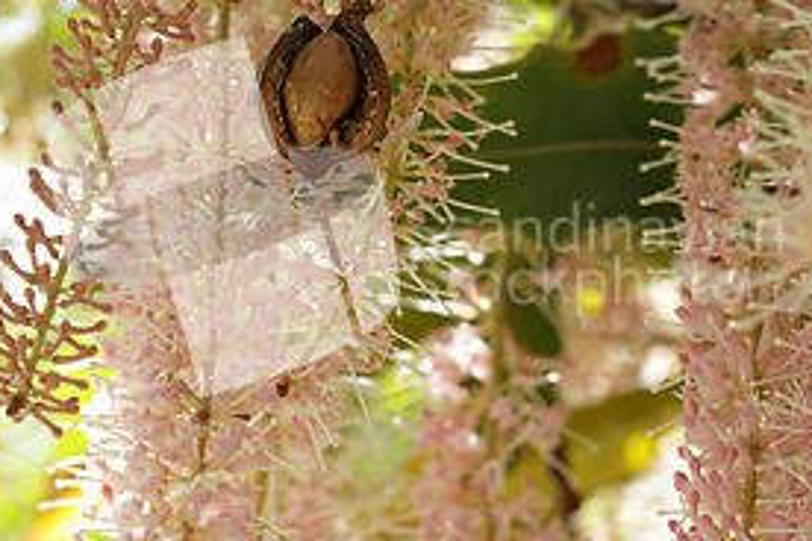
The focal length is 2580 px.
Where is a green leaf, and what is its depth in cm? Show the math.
Position in the image: (575, 136)
Edges: (501, 216), (672, 39)
Span in pixels = sqrt((672 - 501)^2 + (216 - 39)^2) = 246 px
Real span ≈ 6.5 cm
Distance from the camera = focal length * real span / span in pixels = 2580 * 6.5 / 246 = 68.2 cm
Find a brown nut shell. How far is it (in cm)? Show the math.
Position in the image: (325, 86)
Edges: (298, 163), (345, 13)
Span in pixels = sqrt((345 - 298)^2 + (163 - 13)^2) = 157 px
Real span ≈ 2.9 cm
Distance from the camera = focal length * real span / span in pixels = 2580 * 2.9 / 157 = 47.7 cm
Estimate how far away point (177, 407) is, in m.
0.498
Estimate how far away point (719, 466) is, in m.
0.497
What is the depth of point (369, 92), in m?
0.484
